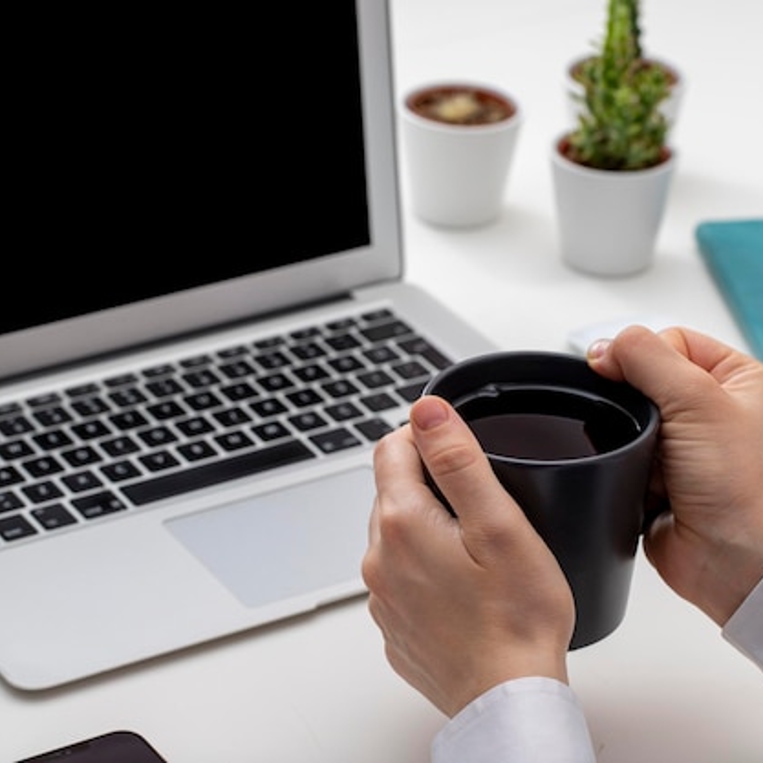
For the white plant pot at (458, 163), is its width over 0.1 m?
no

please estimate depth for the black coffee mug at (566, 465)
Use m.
1.022 m

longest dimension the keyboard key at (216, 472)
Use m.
0.088 m

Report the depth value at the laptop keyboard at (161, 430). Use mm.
1257 mm

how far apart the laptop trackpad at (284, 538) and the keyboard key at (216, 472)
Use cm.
5.7 cm

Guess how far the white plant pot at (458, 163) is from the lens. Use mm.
1453 mm

